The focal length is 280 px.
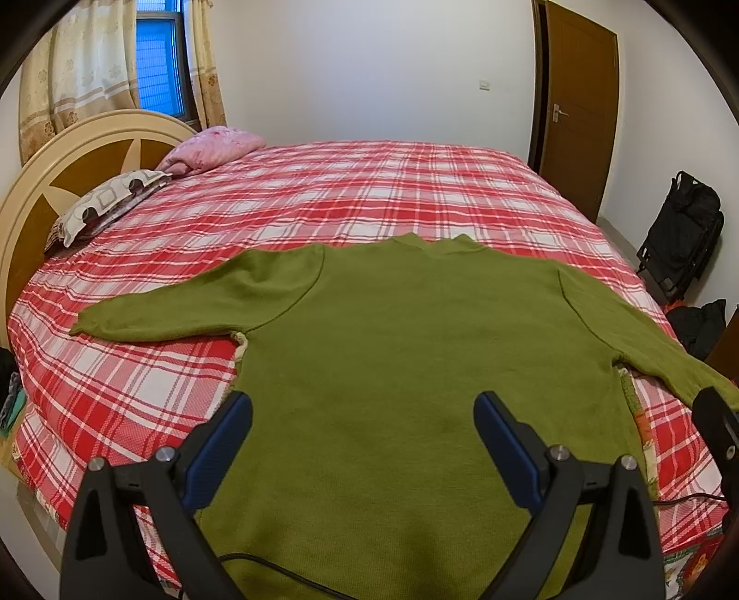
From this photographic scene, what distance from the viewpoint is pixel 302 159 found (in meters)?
0.93

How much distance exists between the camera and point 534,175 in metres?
0.79

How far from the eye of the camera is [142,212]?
72.2 cm

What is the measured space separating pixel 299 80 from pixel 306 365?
2.33 meters

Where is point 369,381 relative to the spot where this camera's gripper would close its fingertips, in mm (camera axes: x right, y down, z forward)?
(7, 21, 101)

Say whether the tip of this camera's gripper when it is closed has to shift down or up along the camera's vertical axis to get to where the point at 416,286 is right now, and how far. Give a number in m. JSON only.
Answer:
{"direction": "up", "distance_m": 0.067}

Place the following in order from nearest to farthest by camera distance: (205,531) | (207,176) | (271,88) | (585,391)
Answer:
(205,531) → (585,391) → (207,176) → (271,88)

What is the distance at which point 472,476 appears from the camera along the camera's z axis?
0.544 feet

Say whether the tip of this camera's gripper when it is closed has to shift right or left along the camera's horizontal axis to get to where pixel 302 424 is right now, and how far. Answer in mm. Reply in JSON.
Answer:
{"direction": "left", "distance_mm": 46}

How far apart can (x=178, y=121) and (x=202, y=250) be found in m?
1.55

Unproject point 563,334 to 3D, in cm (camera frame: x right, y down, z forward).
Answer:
(22.0, 2.2, 25.1)

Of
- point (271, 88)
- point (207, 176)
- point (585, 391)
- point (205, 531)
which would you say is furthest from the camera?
point (271, 88)

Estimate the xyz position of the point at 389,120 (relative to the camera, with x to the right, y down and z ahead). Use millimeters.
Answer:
(212, -1485, 1790)

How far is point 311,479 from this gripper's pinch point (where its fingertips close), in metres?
0.10

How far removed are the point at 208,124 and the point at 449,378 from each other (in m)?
2.10

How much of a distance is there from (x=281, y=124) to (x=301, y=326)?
2270 mm

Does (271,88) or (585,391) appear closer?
(585,391)

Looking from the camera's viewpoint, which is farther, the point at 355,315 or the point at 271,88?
the point at 271,88

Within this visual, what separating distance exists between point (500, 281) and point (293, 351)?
25.6cm

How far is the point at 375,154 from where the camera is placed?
94.1 centimetres

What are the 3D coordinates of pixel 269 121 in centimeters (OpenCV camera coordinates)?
(-74.7, -156.6, 181.0)

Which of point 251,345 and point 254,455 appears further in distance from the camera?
point 251,345

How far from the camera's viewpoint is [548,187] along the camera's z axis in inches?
27.01

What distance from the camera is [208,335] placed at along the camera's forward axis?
0.912 feet

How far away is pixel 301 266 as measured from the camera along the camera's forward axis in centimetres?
35.7

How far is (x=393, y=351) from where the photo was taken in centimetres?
25.4

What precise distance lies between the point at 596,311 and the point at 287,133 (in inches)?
93.25
